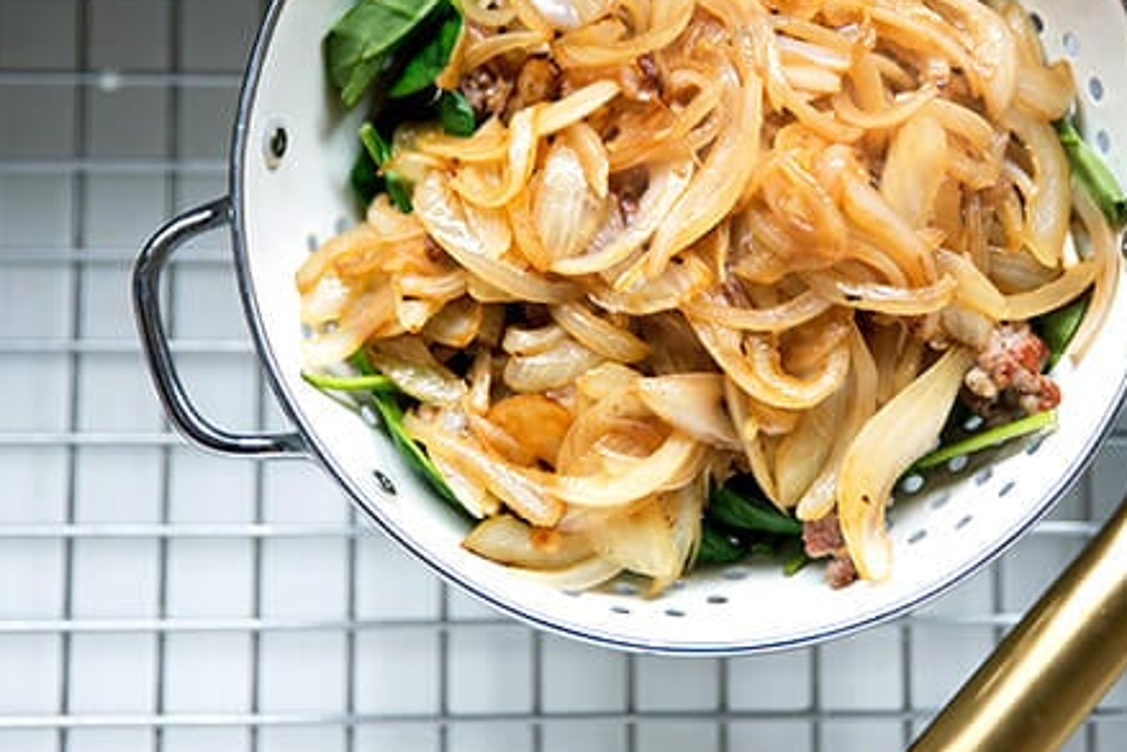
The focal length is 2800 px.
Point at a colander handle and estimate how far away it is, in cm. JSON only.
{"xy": [165, 352], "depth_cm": 70.9}
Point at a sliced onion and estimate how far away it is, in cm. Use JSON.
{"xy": [892, 458], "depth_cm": 72.5}
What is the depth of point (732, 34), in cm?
73.1
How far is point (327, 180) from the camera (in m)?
0.749
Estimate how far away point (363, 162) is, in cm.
76.0
